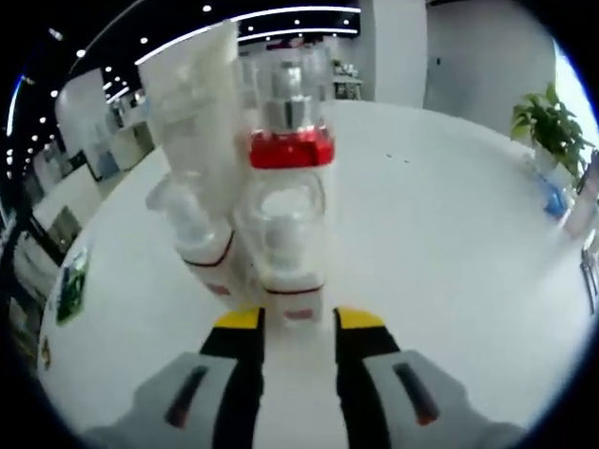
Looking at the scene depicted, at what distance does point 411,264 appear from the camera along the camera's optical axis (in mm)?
168

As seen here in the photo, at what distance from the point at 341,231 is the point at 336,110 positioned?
1.719 feet

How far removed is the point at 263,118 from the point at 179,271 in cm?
18.4

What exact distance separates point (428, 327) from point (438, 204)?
0.173 m

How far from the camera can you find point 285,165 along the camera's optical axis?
77mm

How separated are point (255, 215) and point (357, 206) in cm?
18.4

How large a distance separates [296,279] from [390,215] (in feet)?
0.588

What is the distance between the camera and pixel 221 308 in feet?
0.504

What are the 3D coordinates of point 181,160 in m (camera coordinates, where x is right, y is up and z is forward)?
(-0.059, 0.031, 0.082)

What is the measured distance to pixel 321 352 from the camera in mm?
124

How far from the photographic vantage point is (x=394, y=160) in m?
0.307

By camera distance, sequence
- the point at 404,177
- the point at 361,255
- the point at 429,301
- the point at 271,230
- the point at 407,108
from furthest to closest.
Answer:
the point at 407,108 > the point at 404,177 > the point at 361,255 > the point at 429,301 > the point at 271,230

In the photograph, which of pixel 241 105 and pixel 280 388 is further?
pixel 280 388

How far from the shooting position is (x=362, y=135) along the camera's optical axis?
396 mm

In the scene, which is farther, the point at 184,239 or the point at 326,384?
the point at 326,384

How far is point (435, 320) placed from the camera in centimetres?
12.5

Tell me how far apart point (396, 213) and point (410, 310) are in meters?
0.120

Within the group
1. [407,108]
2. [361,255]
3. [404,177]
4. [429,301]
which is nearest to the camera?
[429,301]

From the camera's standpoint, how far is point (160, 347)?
121mm

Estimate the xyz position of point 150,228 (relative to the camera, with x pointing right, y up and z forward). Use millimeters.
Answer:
(-219, -7, 234)

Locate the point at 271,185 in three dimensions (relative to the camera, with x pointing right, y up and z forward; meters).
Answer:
(-0.011, 0.015, 0.076)

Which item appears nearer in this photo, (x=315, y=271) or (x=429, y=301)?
(x=315, y=271)

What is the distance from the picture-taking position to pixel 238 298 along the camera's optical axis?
11.8 centimetres
